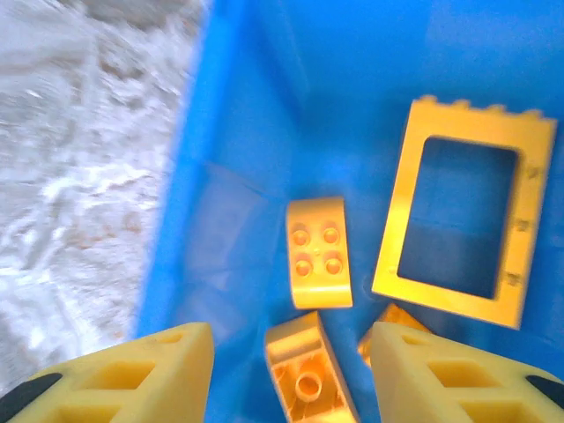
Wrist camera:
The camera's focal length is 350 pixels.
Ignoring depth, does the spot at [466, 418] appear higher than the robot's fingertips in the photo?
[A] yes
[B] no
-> B
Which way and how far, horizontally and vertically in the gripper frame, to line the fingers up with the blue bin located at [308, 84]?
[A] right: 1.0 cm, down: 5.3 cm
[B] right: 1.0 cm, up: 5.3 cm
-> B
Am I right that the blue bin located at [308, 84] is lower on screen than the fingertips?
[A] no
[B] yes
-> A
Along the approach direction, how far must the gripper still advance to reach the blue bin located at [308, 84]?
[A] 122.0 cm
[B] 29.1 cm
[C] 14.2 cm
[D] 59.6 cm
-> C
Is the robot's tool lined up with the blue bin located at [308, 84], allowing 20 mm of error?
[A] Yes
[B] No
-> B
